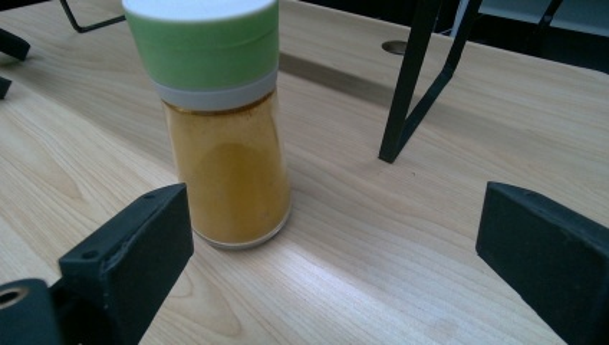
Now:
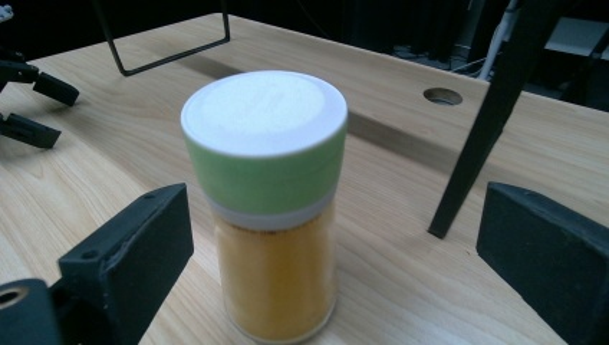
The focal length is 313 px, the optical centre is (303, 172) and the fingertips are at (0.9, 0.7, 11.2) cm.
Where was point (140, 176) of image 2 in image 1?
[100, 121]
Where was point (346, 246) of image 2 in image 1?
[303, 172]
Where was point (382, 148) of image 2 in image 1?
[339, 92]
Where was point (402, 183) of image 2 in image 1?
[357, 120]
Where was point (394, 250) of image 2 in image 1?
[346, 174]
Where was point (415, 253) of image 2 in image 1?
[366, 175]
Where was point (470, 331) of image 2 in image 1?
[411, 232]
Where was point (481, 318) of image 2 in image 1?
[422, 222]
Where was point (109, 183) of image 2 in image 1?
[69, 128]
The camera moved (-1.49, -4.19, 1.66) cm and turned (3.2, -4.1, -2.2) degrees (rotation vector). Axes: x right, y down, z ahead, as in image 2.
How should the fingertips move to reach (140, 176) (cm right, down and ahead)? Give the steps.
In image 1: (100, 121)
Lens distortion: small
Corrected for the turn = (100, 121) rotated by (-3.2, 4.1, 2.2) degrees = (134, 134)
Disparity in y = 134 - 176 = -42 px
Pixels from centre = 134 - 172 = -38 px
Depth = (focal length * move down - pixels from centre * move ahead) / disparity = (313 * (-4.19) - (-38) * 1.66) / (-42) = (-1311.47 - (-63.08)) / (-42) = -1248.39 / (-42) = 29.7 cm
Right of the camera ≈ -15.6 cm
Down from the camera ≈ 0.4 cm
From the fingertips = (right, down, depth) - fingertips = (-15.6, 0.4, 29.7) - (0.9, 0.7, 11.2) = (-16.5, -0.3, 18.5) cm
Would the fingertips close on that exact spot? no
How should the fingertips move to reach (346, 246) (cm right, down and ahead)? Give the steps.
In image 1: (303, 172)
Lens distortion: small
Corrected for the turn = (303, 172) rotated by (-3.2, 4.1, 2.2) degrees = (325, 190)
Disparity in y = 190 - 246 = -56 px
Pixels from centre = 190 - 172 = 18 px
Depth = (focal length * move down - pixels from centre * move ahead) / disparity = (313 * (-4.19) - 18 * 1.66) / (-56) = (-1311.47 - 29.88) / (-56) = -1341.35 / (-56) = 24.0 cm
Right of the camera = (x - centre x) * depth / focal length = (346 - 303) * 24.0 / 313 = 3.3 cm
Down from the camera = (y - centre y) * depth / focal length = (246 - 172) * 24.0 / 313 = 5.7 cm
From the fingertips = (right, down, depth) - fingertips = (3.3, 5.7, 24.0) - (0.9, 0.7, 11.2) = (2.4, 5.0, 12.8) cm
Would the fingertips close on that exact spot? no
